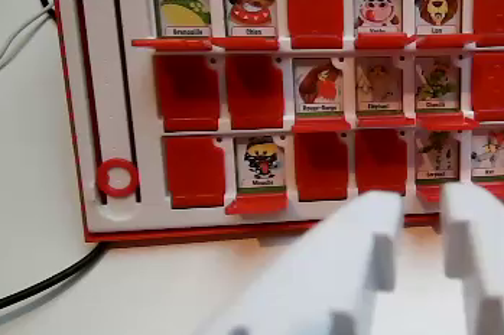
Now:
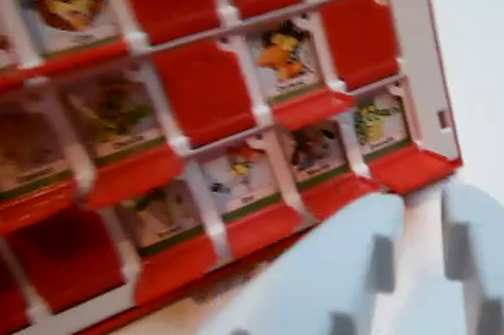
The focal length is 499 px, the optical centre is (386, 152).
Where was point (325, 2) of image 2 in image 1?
out of view
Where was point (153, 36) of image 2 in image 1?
[479, 40]
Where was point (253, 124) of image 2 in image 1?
out of view
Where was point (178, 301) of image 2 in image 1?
[421, 225]
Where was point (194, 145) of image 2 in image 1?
[476, 118]
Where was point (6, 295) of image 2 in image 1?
[340, 172]
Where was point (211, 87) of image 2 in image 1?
[499, 83]
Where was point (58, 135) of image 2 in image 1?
[404, 84]
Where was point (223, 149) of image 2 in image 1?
[488, 130]
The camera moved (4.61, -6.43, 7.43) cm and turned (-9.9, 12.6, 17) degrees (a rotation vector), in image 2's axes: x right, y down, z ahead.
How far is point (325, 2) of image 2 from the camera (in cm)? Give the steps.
Match in image 1: out of view, so can't triangulate
Estimated depth ≈ 18.9 cm
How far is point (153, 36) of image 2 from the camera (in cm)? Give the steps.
Match in image 1: (479, 40)
Lens distortion: small
Without the rotation = (479, 40) rotated by (9.9, -12.6, -17) degrees = (320, -60)
Disparity in x = 320 - 153 = 167 px
Pixels from centre = 320 - 386 = -66 px
Depth = (focal length * move right - pixels from centre * move ahead) / disparity = (499 * 4.61 - (-66) * 7.43) / 167 = (2300.39 - (-490.38)) / 167 = 2790.77 / 167 = 16.7 cm
